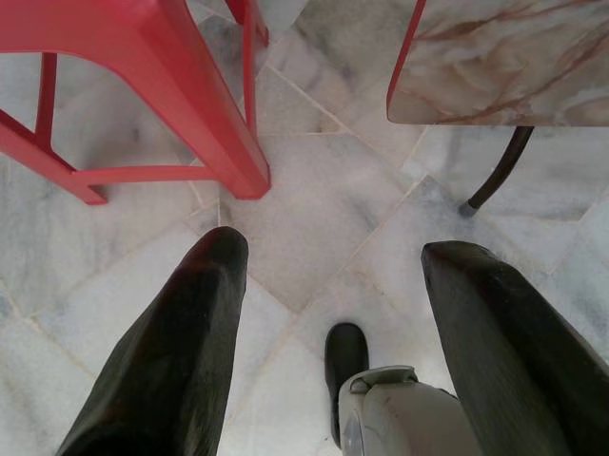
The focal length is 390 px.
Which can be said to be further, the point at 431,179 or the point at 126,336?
the point at 431,179

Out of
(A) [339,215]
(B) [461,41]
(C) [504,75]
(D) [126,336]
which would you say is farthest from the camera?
(A) [339,215]

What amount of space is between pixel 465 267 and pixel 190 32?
12.99 inches

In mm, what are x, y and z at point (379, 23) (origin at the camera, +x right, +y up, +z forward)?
(133, 380, 708)

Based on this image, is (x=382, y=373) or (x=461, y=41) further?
(x=382, y=373)

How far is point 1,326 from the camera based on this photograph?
654mm

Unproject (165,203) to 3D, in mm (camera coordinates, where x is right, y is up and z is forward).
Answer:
(-248, 43, 674)

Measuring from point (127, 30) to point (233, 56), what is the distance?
476 mm

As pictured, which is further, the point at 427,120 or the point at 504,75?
the point at 427,120

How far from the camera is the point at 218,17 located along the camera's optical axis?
0.719m

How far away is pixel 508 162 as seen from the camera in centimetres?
54.2

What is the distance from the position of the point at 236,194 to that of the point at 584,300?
603mm

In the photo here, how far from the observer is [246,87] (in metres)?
0.579

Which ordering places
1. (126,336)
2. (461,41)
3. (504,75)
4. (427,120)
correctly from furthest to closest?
(427,120) → (504,75) → (461,41) → (126,336)

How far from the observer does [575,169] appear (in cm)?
66.8

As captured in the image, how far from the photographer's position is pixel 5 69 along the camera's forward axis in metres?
0.718

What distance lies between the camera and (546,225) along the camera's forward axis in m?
0.655

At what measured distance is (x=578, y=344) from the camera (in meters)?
0.060

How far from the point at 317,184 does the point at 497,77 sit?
1.242ft

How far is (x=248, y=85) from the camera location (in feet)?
1.903

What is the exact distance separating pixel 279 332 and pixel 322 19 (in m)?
0.573

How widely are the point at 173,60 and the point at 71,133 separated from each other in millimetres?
493

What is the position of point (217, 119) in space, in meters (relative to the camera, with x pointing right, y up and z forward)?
(-0.100, 0.121, 0.428)
